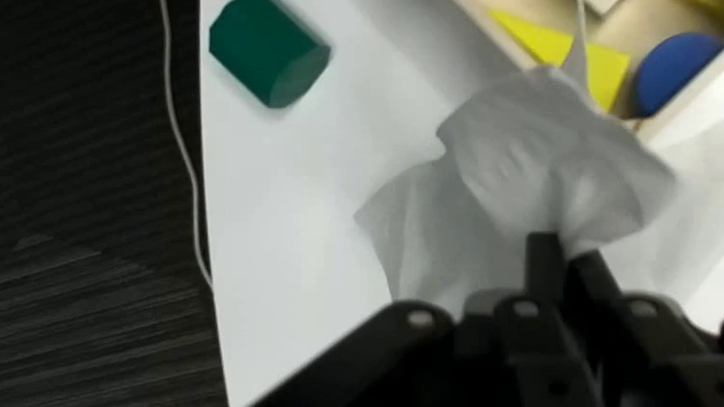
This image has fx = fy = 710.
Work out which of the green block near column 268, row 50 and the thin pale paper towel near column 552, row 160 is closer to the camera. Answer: thin pale paper towel
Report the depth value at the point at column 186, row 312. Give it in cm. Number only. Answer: 126.2
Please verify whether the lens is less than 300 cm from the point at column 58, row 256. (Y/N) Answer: Y.
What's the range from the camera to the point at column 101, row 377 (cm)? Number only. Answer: 134.4
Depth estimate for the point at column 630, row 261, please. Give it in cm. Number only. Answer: 16.7
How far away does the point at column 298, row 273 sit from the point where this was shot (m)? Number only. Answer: 0.355
